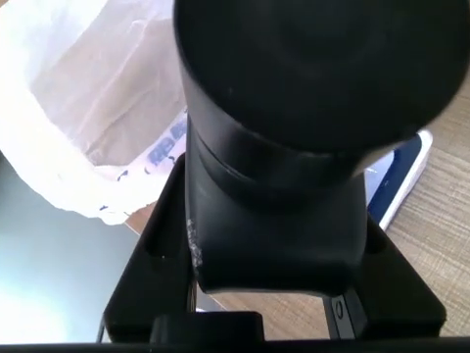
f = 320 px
- I need the actual distance from point (367, 313) to point (389, 314), not the on-screen one. Give it in cm.
- Roughly 0.5 cm.
- Tell me if point (389, 314) is nearer to the camera than 10 cm.
- Yes
- need distance point (397, 305) to point (146, 274)
Give it in cm.
- Around 6.1 cm, point to point.
- Point (146, 274) and point (12, 121): which is further from the camera?
- It would be point (12, 121).
- Quick one: point (397, 305) nearer the lens than point (152, 49)?
- Yes
